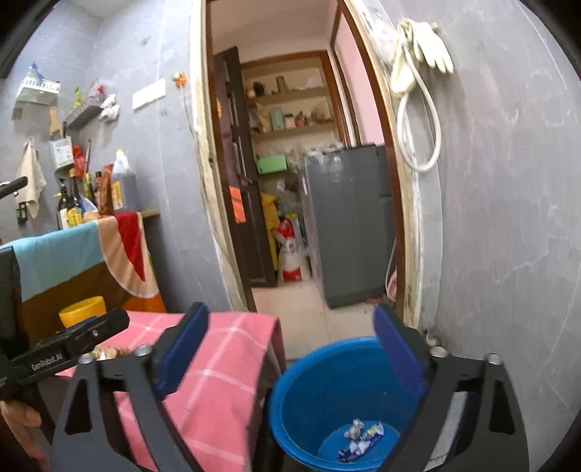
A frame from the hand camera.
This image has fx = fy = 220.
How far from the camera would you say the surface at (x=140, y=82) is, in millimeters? Somewhere near 620 millimeters.
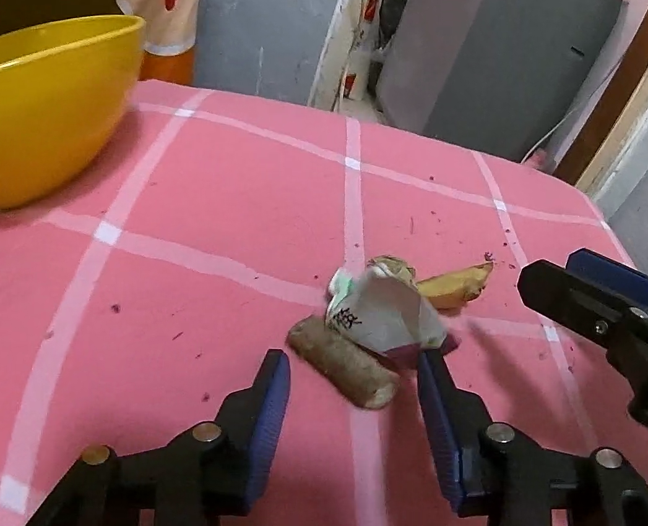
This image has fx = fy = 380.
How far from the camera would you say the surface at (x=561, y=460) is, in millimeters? Somewhere near 63 millimeters.
